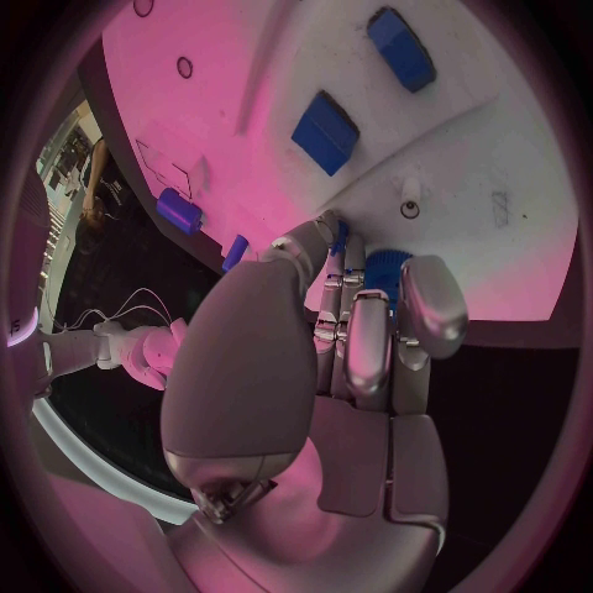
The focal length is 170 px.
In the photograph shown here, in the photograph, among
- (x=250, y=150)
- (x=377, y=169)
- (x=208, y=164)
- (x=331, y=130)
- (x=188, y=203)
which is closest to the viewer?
(x=331, y=130)

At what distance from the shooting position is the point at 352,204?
0.100m

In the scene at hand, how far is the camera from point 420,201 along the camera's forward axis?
0.073m

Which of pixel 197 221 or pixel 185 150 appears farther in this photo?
pixel 197 221

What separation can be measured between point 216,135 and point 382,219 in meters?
0.125

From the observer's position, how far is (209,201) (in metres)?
0.173

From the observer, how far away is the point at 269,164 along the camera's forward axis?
0.095 meters

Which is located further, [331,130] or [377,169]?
[377,169]

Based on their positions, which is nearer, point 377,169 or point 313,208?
point 377,169

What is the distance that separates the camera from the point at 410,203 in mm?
63

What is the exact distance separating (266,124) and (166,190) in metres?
0.191

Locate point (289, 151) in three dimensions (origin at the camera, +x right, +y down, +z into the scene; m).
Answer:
(-0.005, -0.064, 0.079)

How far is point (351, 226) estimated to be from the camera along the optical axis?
0.388ft

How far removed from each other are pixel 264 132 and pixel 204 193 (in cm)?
12.7

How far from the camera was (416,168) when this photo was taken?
6.0 cm

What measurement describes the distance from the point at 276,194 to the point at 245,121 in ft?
0.171

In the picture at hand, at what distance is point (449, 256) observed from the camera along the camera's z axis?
87mm

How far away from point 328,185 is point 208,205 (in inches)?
6.44

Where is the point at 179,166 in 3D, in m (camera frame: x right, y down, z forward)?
(-0.100, -0.088, 0.104)

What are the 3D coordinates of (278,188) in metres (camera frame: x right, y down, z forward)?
(-0.015, -0.063, 0.112)

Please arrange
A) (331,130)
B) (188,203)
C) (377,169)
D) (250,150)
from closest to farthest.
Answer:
(331,130)
(377,169)
(250,150)
(188,203)

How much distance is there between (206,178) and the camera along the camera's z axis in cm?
13.7

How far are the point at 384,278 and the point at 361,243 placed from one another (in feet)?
0.093
